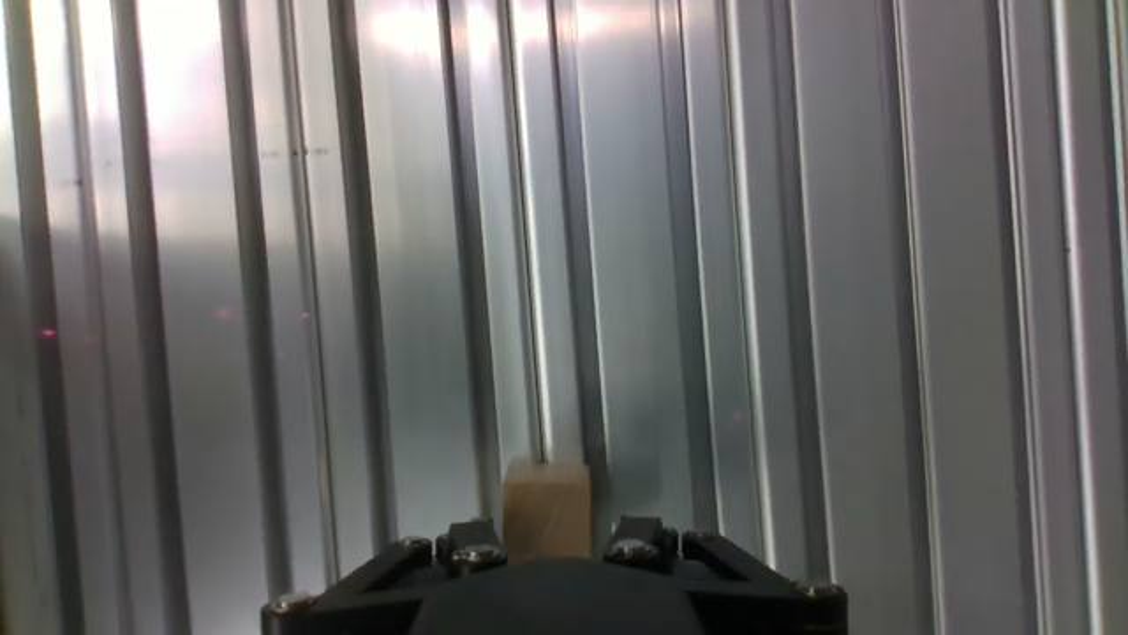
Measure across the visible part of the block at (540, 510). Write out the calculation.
Actual size ≈ 2.9 cm
Opposite edges: (504, 510), (591, 510)
Size in the image = 591 − 504 = 87 px
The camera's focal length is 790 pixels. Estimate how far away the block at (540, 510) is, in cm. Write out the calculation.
Distance = focal length × actual size ÷ size in the image = 790 × 2.9 ÷ 87 = 26.3 cm
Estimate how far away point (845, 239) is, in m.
0.29
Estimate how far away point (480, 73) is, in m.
0.29
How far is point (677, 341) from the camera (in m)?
0.29
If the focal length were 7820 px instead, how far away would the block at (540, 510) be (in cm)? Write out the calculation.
Distance = focal length × actual size ÷ size in the image = 7820 × 2.9 ÷ 87 = 260.7 cm
